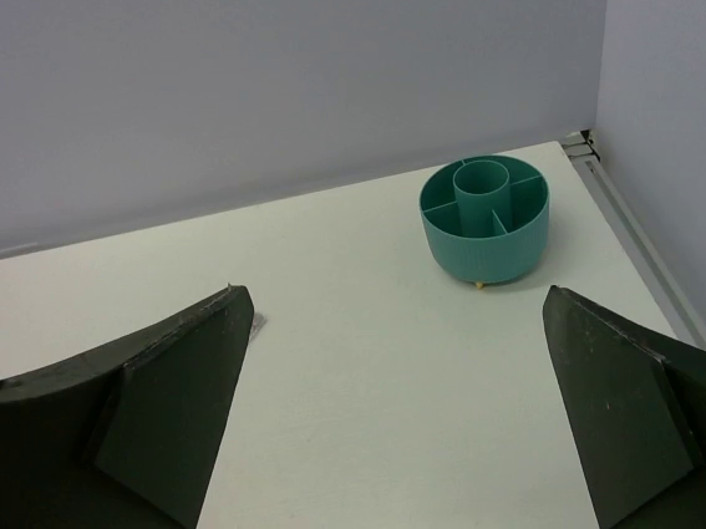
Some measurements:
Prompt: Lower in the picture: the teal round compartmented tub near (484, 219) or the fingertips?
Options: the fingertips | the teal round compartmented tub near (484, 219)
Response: the fingertips

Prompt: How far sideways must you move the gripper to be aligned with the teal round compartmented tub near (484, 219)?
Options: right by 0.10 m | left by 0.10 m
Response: right by 0.10 m

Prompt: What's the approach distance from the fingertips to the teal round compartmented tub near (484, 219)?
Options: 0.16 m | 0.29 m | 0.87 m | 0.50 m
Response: 0.29 m

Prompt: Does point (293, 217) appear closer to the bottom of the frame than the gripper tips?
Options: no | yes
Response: no

